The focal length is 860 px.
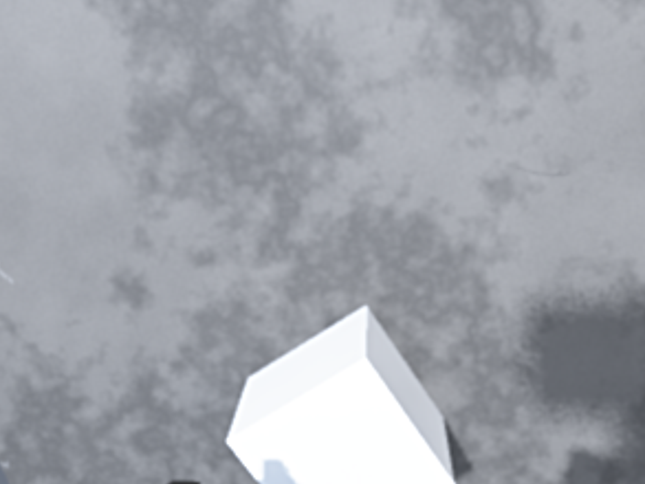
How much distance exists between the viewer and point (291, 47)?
0.239 meters

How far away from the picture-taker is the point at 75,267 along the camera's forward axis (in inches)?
10.15

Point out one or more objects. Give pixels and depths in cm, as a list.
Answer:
- block [342, 434]: 21.9 cm

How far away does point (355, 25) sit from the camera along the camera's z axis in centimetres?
23.7

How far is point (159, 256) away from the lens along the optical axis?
0.256 meters

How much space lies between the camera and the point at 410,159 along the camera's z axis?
0.803 ft

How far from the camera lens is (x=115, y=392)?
0.878 feet
